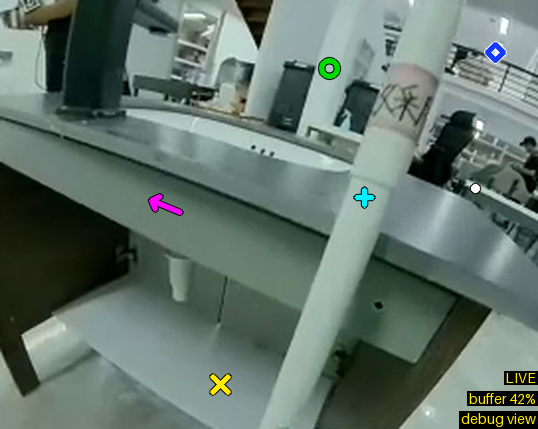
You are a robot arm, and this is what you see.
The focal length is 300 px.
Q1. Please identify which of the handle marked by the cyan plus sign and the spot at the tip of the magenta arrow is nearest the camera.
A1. Of the handle marked by the cyan plus sign and the spot at the tip of the magenta arrow, the lower depth value goes to the handle marked by the cyan plus sign.

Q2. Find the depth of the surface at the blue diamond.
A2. The picture puts the surface at the blue diamond at a depth of 14.8 feet.

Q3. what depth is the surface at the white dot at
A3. The surface at the white dot lies at roughly 5.9 feet from the camera.

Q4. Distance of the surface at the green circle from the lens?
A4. The distance between the camera and the surface at the green circle comes out to 8.5 feet.

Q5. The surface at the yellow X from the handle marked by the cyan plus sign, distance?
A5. A string stretched from the surface at the yellow X to the handle marked by the cyan plus sign would measure 2.2 feet.

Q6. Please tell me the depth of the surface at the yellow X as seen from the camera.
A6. The range from the camera to the surface at the yellow X is 2.0 feet.

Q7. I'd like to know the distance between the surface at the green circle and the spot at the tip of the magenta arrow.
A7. distance from the surface at the green circle to the spot at the tip of the magenta arrow is roughly 9.1 feet

